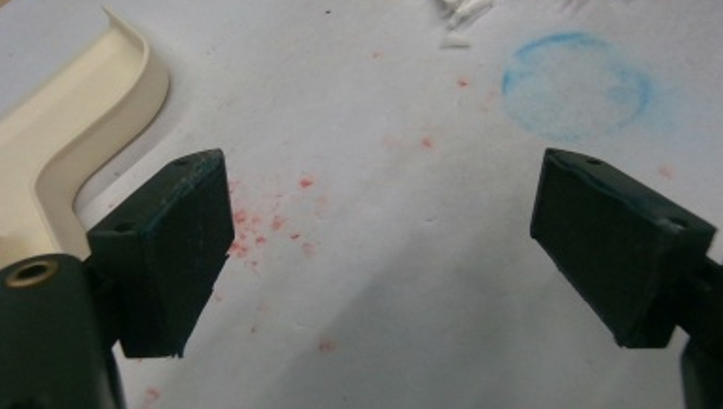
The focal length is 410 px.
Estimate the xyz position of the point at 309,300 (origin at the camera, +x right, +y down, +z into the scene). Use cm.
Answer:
(-1.6, 3.0, 12.9)

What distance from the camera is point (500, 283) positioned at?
0.380ft

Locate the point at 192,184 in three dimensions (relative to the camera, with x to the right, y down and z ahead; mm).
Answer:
(-35, -4, 84)

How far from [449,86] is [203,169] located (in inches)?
3.96

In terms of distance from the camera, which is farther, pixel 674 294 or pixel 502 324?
pixel 502 324

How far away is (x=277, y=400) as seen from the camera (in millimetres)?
117

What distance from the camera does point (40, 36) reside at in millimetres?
271

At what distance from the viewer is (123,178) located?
0.179 meters

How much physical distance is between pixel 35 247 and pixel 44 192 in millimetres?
24

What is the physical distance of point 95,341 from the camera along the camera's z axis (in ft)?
0.177

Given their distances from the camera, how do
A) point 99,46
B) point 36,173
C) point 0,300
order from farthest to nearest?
point 99,46, point 36,173, point 0,300

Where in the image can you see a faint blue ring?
[576, 86]

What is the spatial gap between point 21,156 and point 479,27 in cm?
22.9

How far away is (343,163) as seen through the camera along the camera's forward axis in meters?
0.150

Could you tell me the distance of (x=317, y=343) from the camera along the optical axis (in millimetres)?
122

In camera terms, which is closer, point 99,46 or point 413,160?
point 413,160

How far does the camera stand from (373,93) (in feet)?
0.535

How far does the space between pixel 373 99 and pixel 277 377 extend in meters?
0.105
